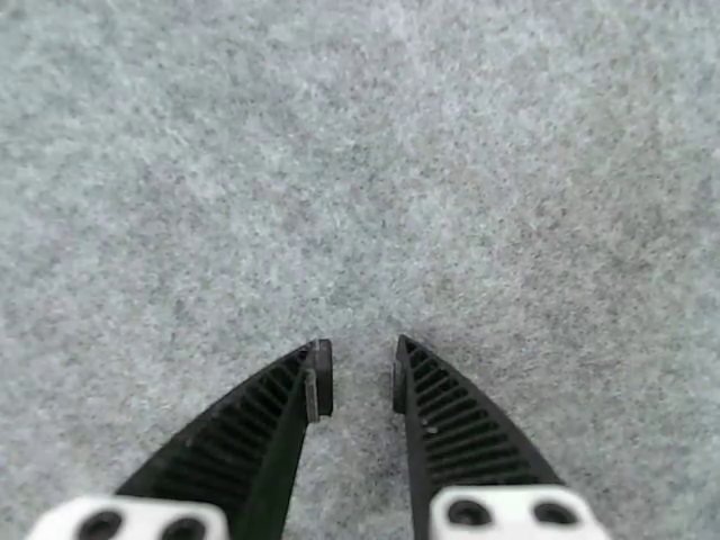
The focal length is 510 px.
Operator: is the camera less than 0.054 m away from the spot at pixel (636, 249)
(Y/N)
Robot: N.
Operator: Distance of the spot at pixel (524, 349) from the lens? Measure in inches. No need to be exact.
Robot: Looks like 5 in.
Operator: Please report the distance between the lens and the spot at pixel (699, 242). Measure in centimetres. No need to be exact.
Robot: That's 13 cm.
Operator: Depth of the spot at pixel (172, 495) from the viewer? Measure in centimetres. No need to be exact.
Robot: I'd estimate 8 cm.
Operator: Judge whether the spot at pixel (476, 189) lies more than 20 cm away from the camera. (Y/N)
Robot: N.
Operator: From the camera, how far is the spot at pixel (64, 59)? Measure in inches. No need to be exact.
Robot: Somewhere near 5 in.
